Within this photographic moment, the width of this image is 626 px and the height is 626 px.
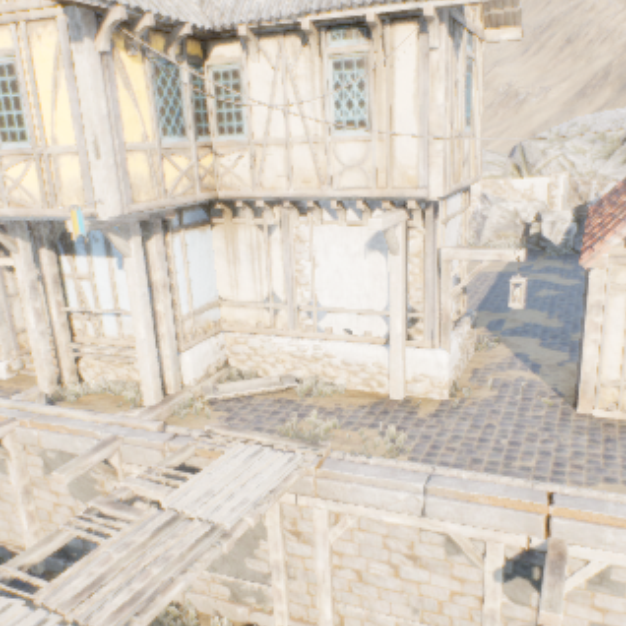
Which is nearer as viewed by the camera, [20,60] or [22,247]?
[20,60]

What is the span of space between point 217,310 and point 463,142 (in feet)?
20.7

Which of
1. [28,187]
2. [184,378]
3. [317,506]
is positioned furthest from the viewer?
[184,378]

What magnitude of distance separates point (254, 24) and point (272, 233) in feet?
12.8

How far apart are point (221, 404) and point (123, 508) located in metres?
4.14

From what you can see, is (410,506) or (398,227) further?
(398,227)

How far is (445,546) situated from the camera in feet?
30.4

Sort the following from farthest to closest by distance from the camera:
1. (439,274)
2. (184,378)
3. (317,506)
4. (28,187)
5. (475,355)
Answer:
(475,355) > (184,378) > (439,274) > (28,187) > (317,506)

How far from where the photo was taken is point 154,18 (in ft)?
33.2

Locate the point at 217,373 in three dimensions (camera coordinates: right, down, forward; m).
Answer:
(-2.06, 1.35, 13.88)

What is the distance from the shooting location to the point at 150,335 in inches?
476

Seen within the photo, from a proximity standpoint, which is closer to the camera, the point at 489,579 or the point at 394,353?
the point at 489,579

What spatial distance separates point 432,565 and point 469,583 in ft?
1.99

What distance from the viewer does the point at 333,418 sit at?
1188 centimetres

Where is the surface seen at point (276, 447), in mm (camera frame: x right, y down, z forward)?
(-583, 2277, 10451)

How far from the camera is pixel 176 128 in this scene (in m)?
11.6

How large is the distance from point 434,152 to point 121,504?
7619 mm

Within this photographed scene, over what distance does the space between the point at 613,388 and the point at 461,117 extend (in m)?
5.82

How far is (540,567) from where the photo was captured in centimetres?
871

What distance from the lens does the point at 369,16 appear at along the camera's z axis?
10.4 m

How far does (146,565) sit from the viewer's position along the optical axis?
7.55 m

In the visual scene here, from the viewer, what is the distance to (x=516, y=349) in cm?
1512

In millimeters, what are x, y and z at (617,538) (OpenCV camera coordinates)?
(4054, 3006, 8034)
